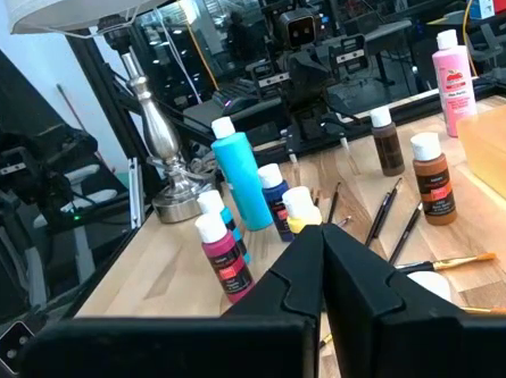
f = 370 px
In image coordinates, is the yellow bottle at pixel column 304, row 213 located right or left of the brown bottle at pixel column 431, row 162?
left
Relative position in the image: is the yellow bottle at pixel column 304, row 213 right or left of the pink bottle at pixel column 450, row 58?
left
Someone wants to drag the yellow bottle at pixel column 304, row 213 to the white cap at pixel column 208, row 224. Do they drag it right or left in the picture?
left
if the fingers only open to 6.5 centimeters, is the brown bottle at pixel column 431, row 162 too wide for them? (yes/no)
no
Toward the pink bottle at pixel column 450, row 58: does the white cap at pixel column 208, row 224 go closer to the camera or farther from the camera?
farther
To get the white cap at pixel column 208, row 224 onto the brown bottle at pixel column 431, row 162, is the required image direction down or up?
up
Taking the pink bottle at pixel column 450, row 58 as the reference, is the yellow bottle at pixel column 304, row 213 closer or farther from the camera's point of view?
closer
